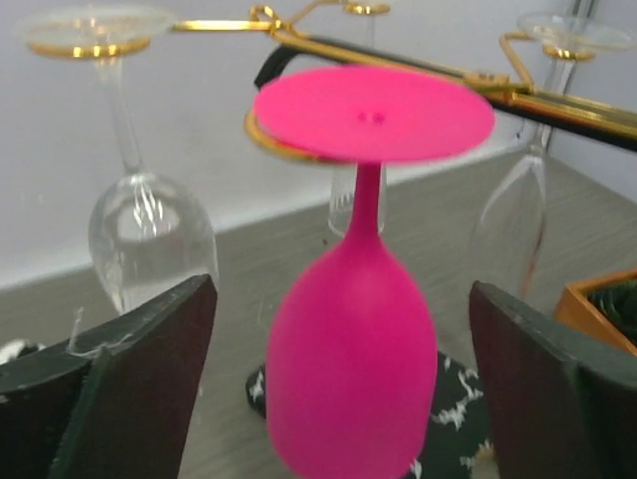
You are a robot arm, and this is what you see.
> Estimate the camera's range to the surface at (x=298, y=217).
Depth: 0.618 m.
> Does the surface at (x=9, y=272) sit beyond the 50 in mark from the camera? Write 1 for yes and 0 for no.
0
